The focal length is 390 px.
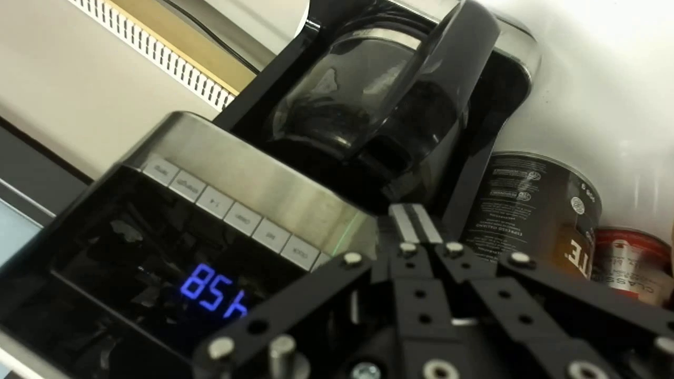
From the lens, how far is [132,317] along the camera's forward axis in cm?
16.1

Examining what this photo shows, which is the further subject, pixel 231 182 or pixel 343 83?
pixel 343 83

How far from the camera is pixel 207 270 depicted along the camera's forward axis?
0.587 feet

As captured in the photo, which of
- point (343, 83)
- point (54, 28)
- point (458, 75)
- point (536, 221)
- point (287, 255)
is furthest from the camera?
point (54, 28)

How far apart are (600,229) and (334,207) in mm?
365

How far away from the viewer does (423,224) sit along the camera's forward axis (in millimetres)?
150

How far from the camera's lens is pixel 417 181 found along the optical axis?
0.265 meters

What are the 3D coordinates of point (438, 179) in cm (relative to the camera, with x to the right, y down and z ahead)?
(7.4, -0.8, 28.5)

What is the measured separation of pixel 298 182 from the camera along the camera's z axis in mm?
205

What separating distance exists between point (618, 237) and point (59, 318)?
478mm

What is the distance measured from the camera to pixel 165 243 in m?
0.181

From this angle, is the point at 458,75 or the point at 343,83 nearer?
the point at 458,75

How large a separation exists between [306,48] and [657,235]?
0.401m

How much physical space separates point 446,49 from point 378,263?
5.79 inches

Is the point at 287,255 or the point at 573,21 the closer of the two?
the point at 287,255

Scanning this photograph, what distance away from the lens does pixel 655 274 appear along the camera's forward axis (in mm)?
379

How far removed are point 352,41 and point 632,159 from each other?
0.277 meters

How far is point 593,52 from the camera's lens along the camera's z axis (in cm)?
30.2

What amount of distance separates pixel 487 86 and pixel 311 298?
0.270m

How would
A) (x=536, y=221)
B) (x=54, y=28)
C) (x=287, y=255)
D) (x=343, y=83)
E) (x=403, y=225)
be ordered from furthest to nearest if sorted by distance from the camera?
(x=54, y=28), (x=536, y=221), (x=343, y=83), (x=287, y=255), (x=403, y=225)

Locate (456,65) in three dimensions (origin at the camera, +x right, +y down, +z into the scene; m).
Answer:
(0.066, -0.071, 0.217)

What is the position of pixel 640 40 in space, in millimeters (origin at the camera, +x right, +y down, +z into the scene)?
(220, -110, 283)

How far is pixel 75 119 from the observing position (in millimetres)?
547
